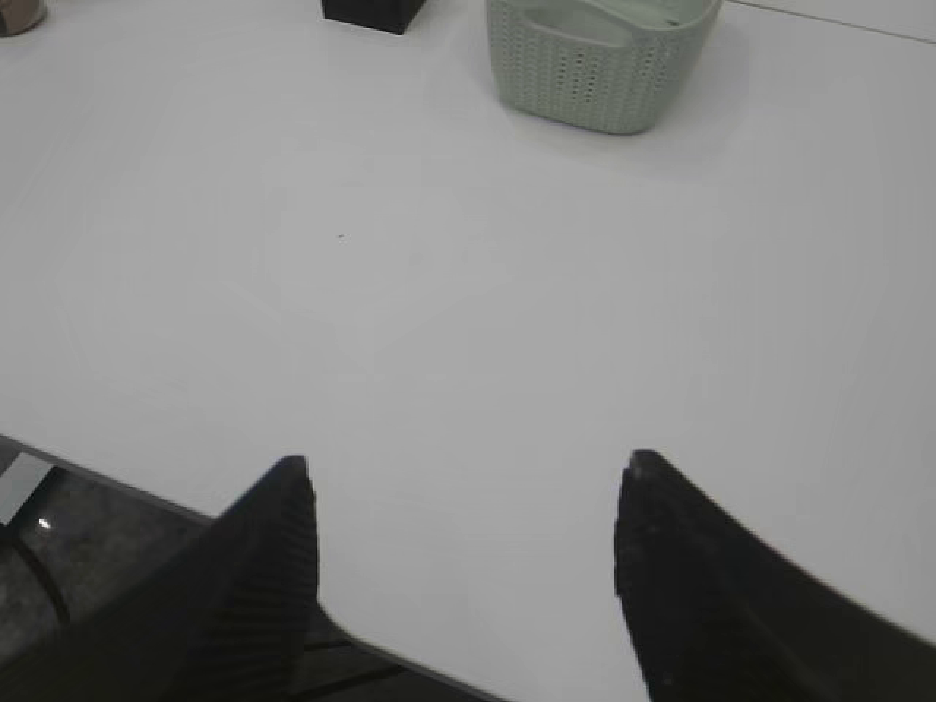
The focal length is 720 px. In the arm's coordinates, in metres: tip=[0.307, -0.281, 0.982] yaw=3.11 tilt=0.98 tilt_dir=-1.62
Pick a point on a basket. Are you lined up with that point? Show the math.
Basket: at (600, 62)
Spot straight below the gripper: (439, 654)
Gap right in the picture ≈ 0.100 m
Gap up in the picture ≈ 0.342 m
Picture right, in the arm's axes = (cos(yaw), sin(yaw)) = (cos(3.11), sin(3.11)) = (-1.000, 0.032)
Picture up, in the arm's axes = (-sin(yaw), cos(yaw)) = (-0.032, -1.000)
Move = gap right × picture right + gap up × picture up = 0.100 × (-1.000, 0.032) + 0.342 × (-0.032, -1.000) = (-0.111, -0.339) m
Goal = tip + move = (0.307, -0.281) + (-0.111, -0.339) = (0.196, -0.620) m
Length of the move = √((-0.111)² + (-0.339)²) = 0.357 m
Lined up (within 0.02 m)? 0.357 ≥ 0.02, so no
